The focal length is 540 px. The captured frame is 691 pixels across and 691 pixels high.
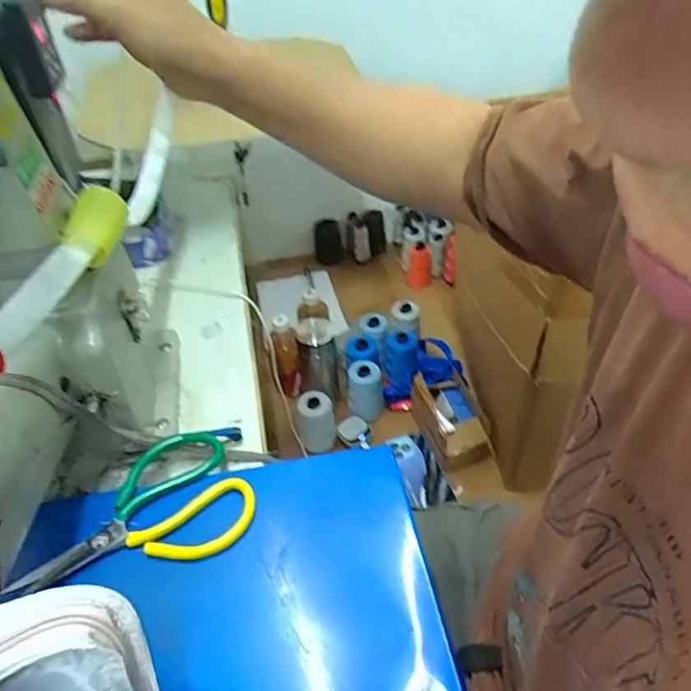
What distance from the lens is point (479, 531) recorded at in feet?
1.92

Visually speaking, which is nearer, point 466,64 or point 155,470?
point 155,470

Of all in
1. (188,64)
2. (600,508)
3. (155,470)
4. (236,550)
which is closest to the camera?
(600,508)

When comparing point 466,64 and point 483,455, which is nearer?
point 466,64

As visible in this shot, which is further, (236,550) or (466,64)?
(466,64)

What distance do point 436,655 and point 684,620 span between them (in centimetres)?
21.3

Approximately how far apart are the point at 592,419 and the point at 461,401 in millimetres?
696

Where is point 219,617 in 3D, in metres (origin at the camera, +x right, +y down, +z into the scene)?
(-0.099, 0.213, 0.424)

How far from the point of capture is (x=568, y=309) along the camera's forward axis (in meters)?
0.64

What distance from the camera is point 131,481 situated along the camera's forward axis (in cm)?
48.1

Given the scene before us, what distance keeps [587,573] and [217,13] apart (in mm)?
720

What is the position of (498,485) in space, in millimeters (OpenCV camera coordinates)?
(277, 254, 978)

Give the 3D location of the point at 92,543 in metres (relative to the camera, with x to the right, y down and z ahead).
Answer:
(-0.206, 0.161, 0.440)

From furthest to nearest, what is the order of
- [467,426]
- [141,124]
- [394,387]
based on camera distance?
[394,387], [467,426], [141,124]

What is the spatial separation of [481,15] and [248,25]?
12.94 inches

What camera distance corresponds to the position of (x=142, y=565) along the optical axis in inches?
17.02

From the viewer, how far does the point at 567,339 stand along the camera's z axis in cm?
66.4

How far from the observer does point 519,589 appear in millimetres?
411

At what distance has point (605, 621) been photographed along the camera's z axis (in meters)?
0.30

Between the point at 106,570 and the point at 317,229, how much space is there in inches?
43.38

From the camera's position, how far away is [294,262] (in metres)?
1.51

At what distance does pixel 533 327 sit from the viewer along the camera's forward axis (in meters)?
0.89

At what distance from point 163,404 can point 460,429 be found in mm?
554
